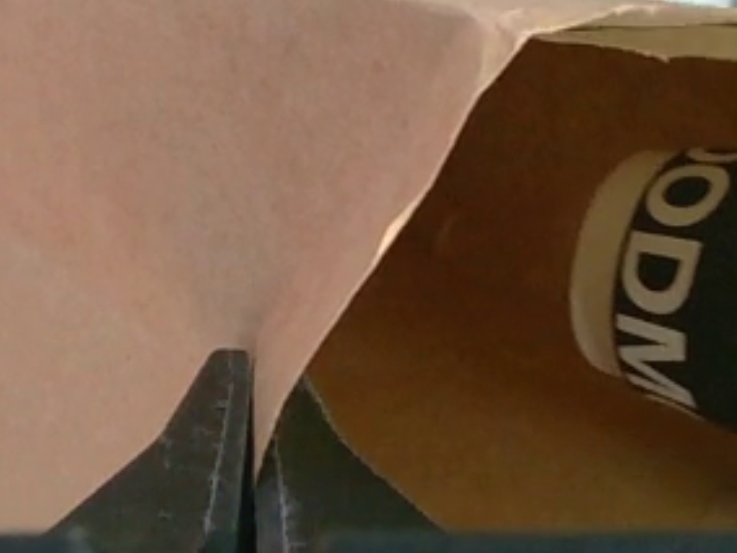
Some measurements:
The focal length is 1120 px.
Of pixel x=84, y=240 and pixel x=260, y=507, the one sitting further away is pixel x=84, y=240.
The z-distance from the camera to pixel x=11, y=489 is 0.189 m.
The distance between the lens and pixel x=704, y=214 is 0.267 m.
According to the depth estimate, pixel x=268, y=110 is 0.129 m from the camera.
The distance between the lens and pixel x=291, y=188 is 0.126 m.
